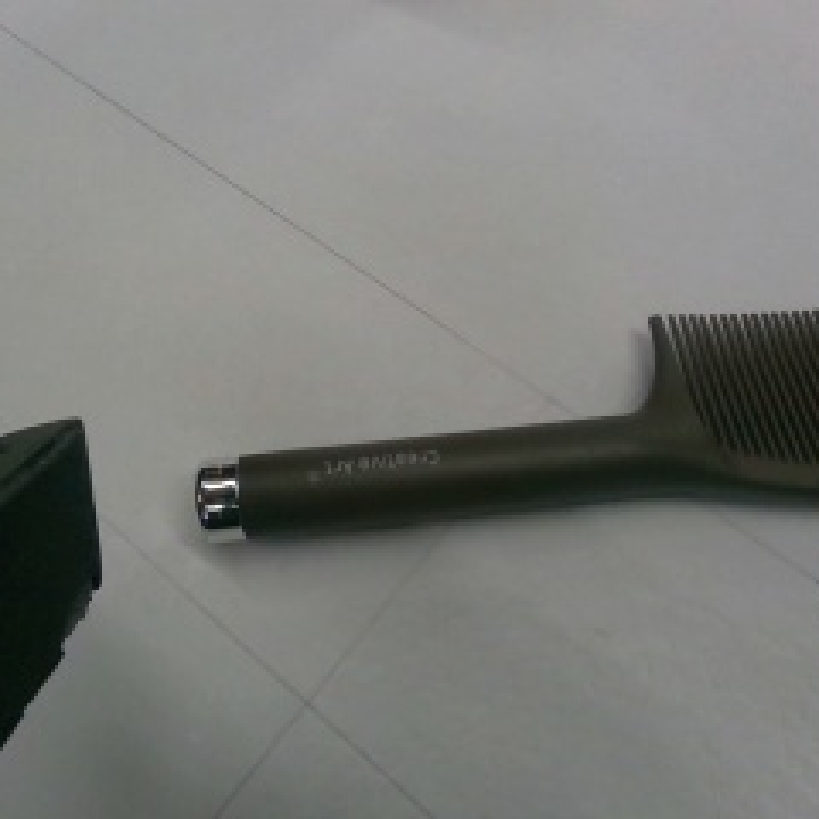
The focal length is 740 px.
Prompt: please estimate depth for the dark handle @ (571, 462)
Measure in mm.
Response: 166

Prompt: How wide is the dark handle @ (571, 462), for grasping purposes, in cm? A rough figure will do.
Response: 2

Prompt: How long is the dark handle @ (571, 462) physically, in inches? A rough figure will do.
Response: 4

